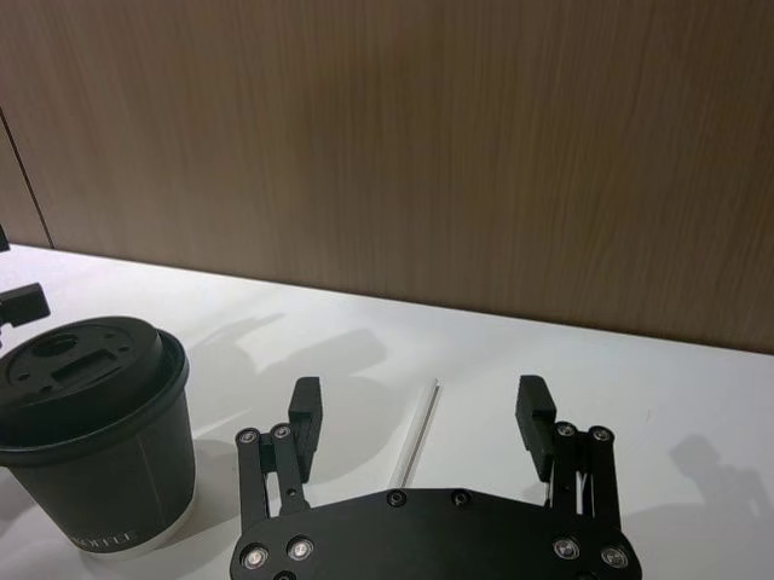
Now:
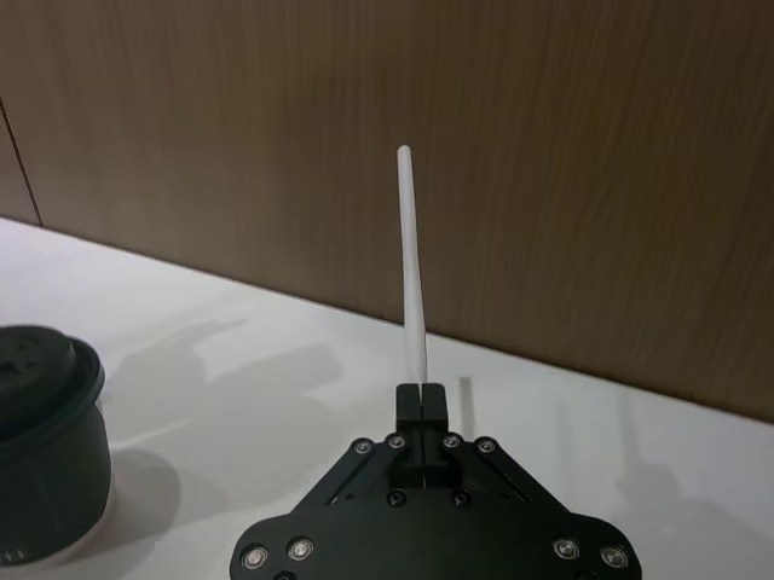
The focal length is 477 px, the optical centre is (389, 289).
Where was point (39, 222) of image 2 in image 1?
[50, 245]
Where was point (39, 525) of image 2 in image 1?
[144, 506]
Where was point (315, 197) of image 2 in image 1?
[338, 189]
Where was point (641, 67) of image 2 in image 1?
[651, 32]
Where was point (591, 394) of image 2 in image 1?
[624, 350]
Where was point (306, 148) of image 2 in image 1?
[328, 141]
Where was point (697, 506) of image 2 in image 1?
[742, 437]
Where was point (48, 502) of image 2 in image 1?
[152, 482]
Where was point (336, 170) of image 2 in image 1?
[359, 160]
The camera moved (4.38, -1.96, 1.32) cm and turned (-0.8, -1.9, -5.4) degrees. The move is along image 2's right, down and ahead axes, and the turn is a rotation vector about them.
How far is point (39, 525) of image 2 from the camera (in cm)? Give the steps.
Match in image 1: (144, 506)
Lens distortion: small
With the camera's turn undone = (144, 506) rotated by (0.8, 1.9, 5.4) degrees = (147, 472)
Shift in x = 147 − 39 = 108 px
Pixels from centre = 147 − 389 = -242 px
Depth = (focal length × move right − pixels from centre × move ahead) ÷ shift = (477 × 4.38 − (-242) × 1.32) ÷ 108 = (2089.26 − (-319.44)) ÷ 108 = 2408.7 ÷ 108 = 22.3 cm
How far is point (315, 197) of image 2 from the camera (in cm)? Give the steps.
Match in image 1: (338, 189)
Lens distortion: small
With the camera's turn undone = (338, 189) rotated by (0.8, 1.9, 5.4) degrees = (364, 179)
Shift in x = 364 − 315 = 49 px
Pixels from centre = 364 − 389 = -25 px
Depth = (focal length × move right − pixels from centre × move ahead) ÷ shift = (477 × 4.38 − (-25) × 1.32) ÷ 49 = (2089.26 − (-33)) ÷ 49 = 2122.26 ÷ 49 = 43.3 cm
